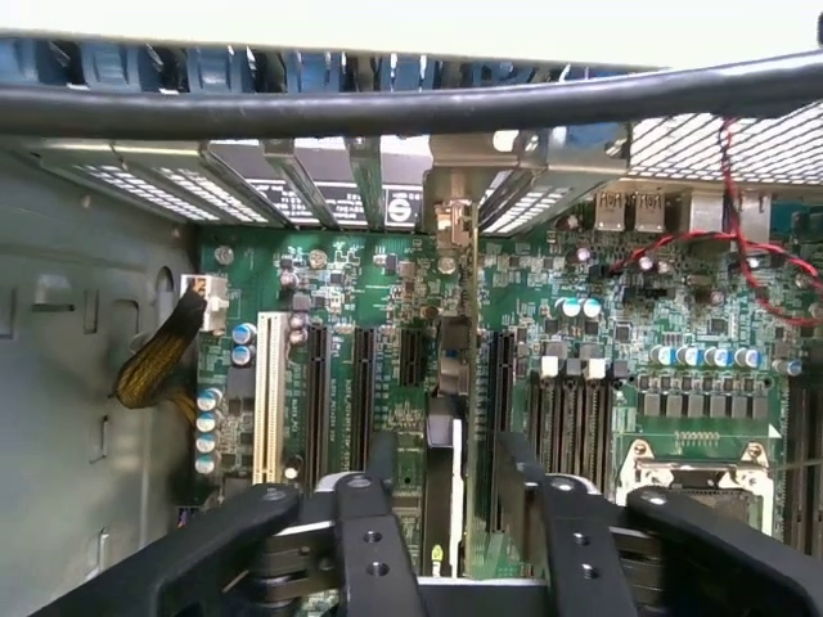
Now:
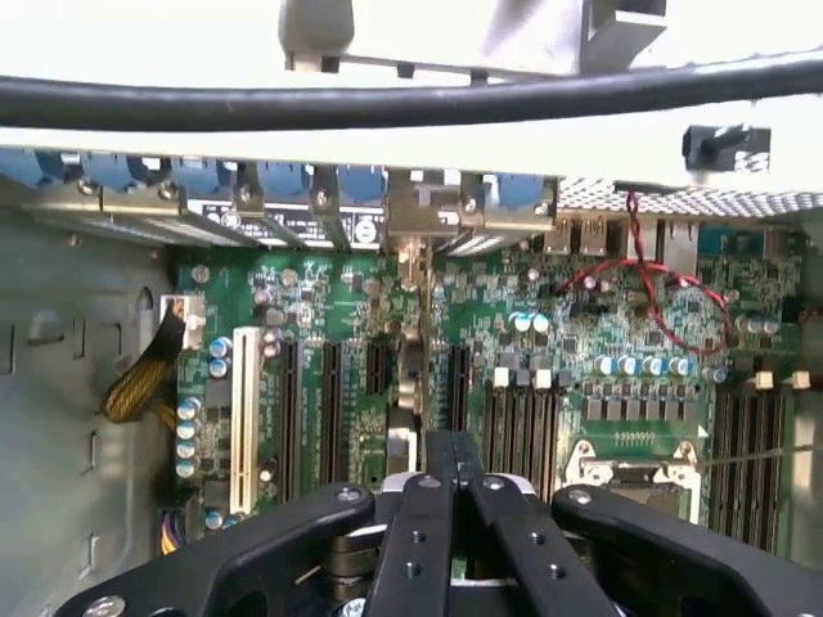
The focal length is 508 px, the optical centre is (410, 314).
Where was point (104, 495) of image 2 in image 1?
[117, 488]
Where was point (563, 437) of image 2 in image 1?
[617, 436]
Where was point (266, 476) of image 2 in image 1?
[292, 474]
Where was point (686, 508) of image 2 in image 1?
[757, 518]
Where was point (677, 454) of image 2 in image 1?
[745, 457]
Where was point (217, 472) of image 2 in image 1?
[239, 469]
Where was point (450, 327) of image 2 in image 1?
[491, 313]
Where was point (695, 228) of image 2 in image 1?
[767, 199]
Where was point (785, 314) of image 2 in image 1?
out of view
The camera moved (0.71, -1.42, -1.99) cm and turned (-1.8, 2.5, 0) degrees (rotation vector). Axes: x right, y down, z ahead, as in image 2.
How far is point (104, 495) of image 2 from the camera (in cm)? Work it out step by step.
Match in image 1: (117, 488)
Lens distortion: small
Corrected for the turn = (117, 488) rotated by (1.8, -2.5, 0) degrees = (90, 475)
Shift in y = 475 - 495 = -20 px
Pixels from centre = 475 - 314 = 161 px
Depth = (focal length * move down - pixels from centre * move ahead) / shift = (508 * (-1.42) - 161 * (-1.99)) / (-20) = (-721.36 - (-320.39)) / (-20) = -400.97 / (-20) = 20.0 cm
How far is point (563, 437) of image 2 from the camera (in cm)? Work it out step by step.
Match in image 1: (617, 436)
Lens distortion: small
Corrected for the turn = (617, 436) rotated by (1.8, -2.5, 0) degrees = (590, 417)
Shift in x = 590 - 563 = 27 px
Pixels from centre = 590 - 410 = 180 px
Depth = (focal length * move right - pixels from centre * move ahead) / shift = (508 * 0.71 - 180 * (-1.99)) / 27 = (360.68 - (-358.2)) / 27 = 718.88 / 27 = 26.6 cm
